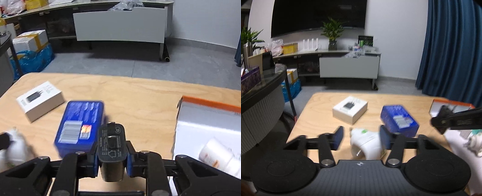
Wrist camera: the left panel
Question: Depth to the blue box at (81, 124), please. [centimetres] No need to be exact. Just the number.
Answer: 20

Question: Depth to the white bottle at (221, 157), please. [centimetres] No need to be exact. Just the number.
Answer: 16

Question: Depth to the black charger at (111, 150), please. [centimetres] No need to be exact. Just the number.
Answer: 10

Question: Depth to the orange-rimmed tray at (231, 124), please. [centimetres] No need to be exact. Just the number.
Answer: 21

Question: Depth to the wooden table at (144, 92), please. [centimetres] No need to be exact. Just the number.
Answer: 29

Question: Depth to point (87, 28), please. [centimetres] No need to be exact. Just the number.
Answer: 99

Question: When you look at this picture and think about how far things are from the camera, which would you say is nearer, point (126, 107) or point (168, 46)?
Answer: point (126, 107)

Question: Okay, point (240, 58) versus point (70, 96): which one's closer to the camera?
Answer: point (70, 96)

